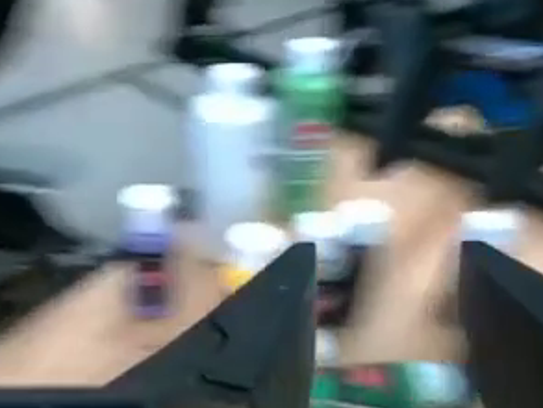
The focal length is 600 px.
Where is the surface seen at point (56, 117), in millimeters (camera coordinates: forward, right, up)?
(2367, -815, 333)

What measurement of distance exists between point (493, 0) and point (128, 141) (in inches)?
83.24

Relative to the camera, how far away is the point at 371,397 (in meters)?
0.38

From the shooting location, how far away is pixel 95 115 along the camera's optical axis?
2.41 m

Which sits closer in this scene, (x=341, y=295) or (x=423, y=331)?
(x=341, y=295)

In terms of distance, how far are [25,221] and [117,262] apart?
412 millimetres

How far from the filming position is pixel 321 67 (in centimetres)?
48.7

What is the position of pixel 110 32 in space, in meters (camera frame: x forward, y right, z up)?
(3.106, -0.816, 0.878)

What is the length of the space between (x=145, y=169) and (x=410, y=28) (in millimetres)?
1923

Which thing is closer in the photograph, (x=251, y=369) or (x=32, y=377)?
(x=251, y=369)

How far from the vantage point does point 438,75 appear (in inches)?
10.81

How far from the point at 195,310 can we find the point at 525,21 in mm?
317

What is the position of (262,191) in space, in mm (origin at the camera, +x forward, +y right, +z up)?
(460, -6, 10)

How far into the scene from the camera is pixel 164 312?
1.482 feet

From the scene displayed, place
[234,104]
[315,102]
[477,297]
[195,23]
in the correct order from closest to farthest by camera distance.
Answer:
[477,297] < [234,104] < [315,102] < [195,23]

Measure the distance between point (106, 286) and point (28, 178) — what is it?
1.651 feet

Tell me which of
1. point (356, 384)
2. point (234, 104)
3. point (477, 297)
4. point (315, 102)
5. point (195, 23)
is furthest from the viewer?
point (195, 23)

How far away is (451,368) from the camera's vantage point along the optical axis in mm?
420

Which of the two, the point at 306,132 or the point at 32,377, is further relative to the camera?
the point at 306,132

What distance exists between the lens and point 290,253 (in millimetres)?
101

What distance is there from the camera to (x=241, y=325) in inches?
2.91

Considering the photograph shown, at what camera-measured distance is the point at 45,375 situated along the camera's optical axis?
41.4 cm
